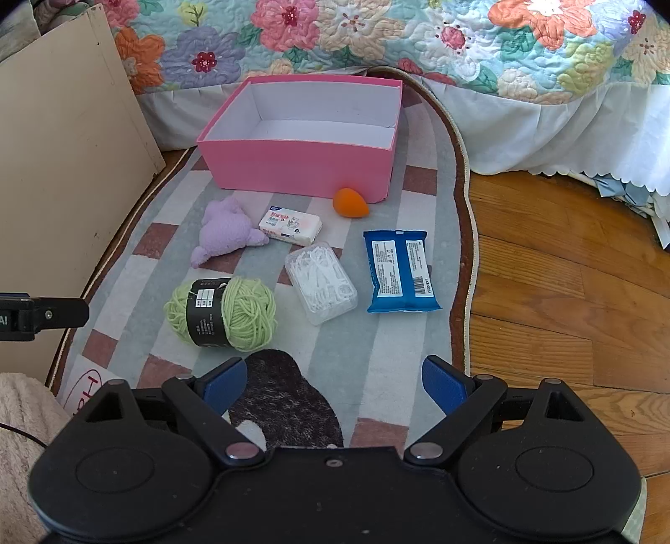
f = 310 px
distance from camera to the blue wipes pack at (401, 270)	0.364 m
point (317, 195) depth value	0.449 m
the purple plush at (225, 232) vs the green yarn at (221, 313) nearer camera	the green yarn
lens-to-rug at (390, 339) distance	0.346 m
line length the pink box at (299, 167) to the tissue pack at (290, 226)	0.085 m
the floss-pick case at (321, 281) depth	0.356 m
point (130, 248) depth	0.429 m
